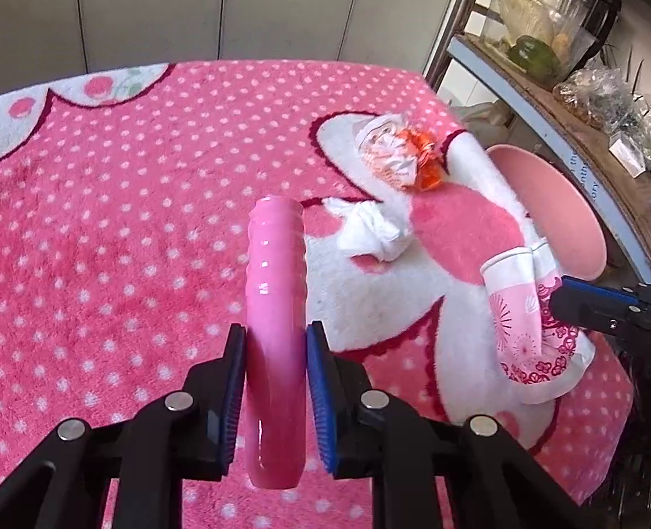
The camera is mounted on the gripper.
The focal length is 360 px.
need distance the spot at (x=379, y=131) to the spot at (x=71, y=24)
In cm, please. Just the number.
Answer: 92.2
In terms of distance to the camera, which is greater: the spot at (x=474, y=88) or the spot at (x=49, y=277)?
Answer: spot at (x=474, y=88)
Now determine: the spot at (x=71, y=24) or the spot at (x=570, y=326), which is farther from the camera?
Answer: spot at (x=71, y=24)
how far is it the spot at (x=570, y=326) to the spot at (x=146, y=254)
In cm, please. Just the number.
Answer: 24.2
